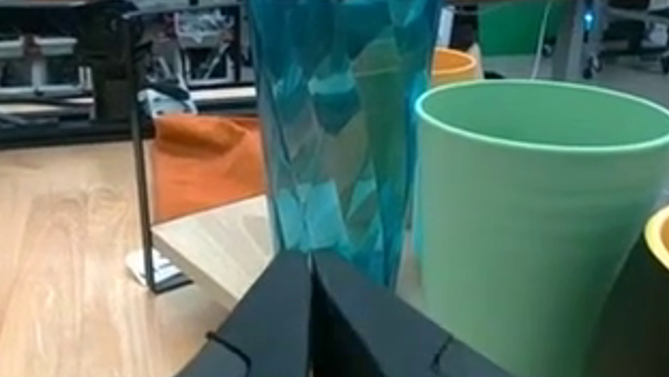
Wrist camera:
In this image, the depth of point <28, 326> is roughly 40.8 cm.
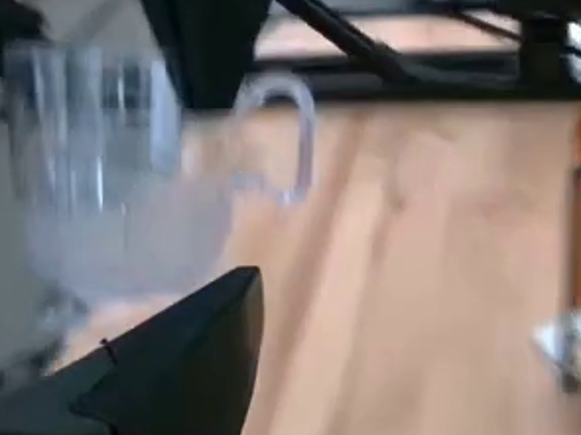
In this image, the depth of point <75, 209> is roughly 19.2 cm.
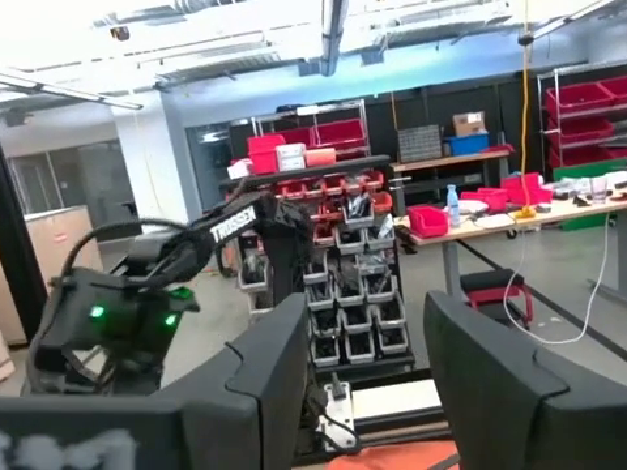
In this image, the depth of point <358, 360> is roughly 235.4 cm.
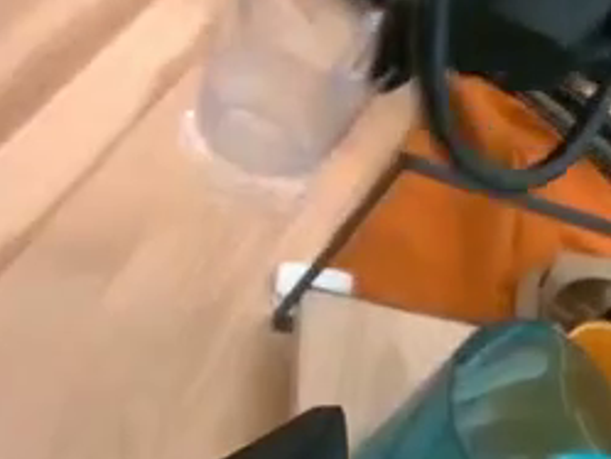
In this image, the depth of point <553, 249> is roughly 63.9 cm.
